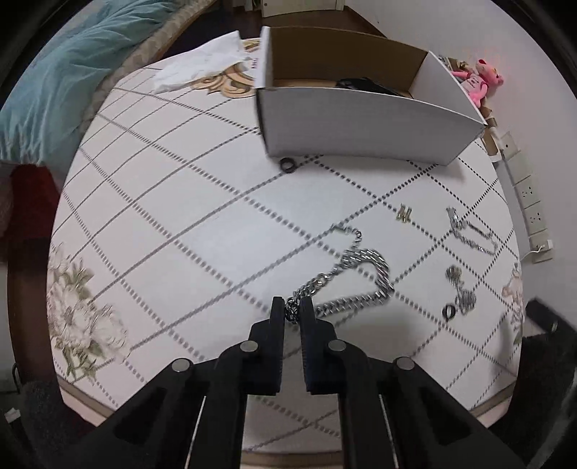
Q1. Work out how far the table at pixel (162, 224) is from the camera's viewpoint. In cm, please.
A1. It's about 15.7 cm away.

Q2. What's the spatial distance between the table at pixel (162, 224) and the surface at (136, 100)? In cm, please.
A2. Close to 21.8 cm.

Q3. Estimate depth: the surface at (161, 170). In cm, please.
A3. 17.0 cm from the camera.

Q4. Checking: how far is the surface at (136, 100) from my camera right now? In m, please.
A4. Estimated at 0.201 m.

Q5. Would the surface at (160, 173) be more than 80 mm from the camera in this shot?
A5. yes

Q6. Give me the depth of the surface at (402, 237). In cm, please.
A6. The camera is 15.6 cm from the surface at (402, 237).

